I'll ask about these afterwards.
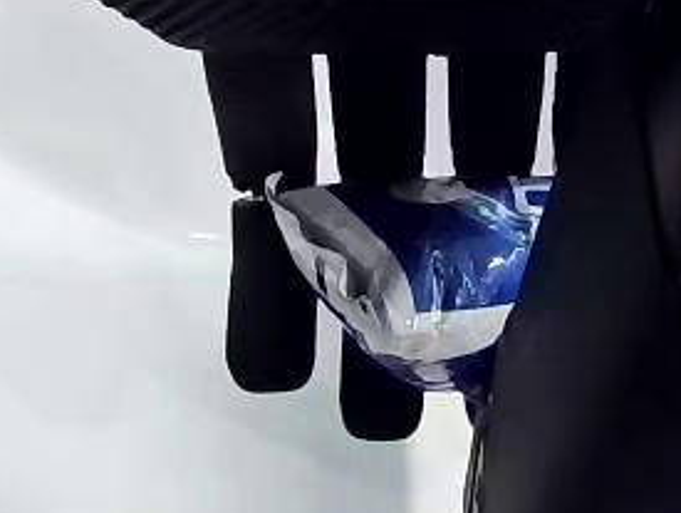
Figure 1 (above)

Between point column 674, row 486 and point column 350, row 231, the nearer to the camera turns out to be point column 674, row 486.
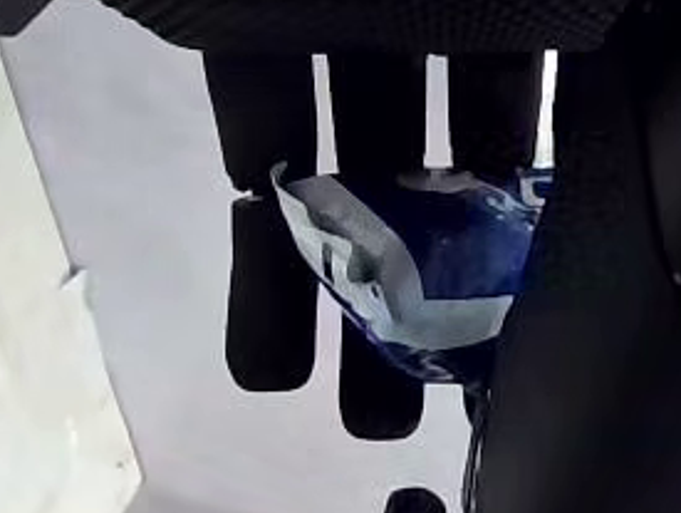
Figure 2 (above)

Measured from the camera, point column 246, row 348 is 154 mm away.
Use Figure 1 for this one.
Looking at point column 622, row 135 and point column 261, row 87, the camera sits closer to point column 622, row 135.
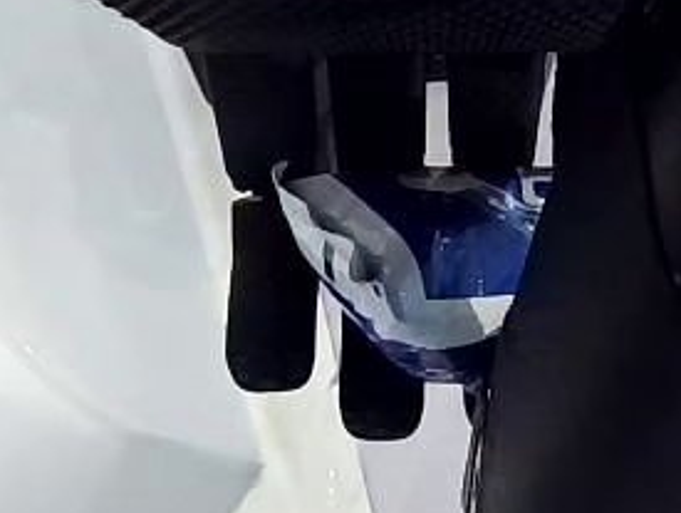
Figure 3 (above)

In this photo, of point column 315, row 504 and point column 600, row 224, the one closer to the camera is point column 600, row 224.
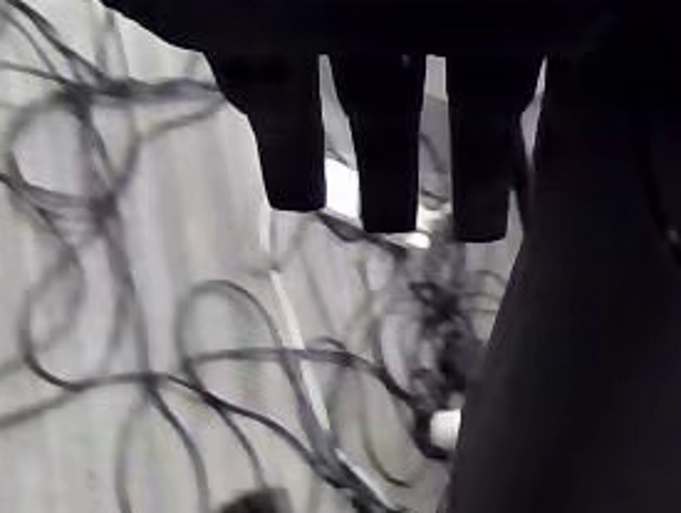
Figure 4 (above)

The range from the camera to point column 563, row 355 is 83 mm.
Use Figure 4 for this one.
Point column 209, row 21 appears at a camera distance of 71 mm.
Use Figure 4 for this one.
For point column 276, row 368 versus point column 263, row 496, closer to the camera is point column 263, row 496.
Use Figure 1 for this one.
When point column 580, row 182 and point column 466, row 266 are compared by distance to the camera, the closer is point column 580, row 182.
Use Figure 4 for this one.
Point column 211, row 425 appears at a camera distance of 1028 mm.
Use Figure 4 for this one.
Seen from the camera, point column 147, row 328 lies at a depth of 1015 mm.
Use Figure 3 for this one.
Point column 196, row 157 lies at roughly 418 mm from the camera.
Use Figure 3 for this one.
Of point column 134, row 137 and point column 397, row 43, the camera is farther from point column 134, row 137.
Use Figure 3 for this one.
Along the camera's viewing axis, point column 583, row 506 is 71 mm out.
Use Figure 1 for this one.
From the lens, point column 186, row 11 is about 74 mm away.
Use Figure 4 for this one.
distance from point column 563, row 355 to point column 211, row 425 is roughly 987 mm
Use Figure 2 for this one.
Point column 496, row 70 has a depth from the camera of 117 mm.
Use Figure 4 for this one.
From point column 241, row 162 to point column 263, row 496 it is 531 mm.
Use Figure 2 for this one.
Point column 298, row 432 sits 558 mm from the camera.
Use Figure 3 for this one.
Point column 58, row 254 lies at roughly 437 mm from the camera.
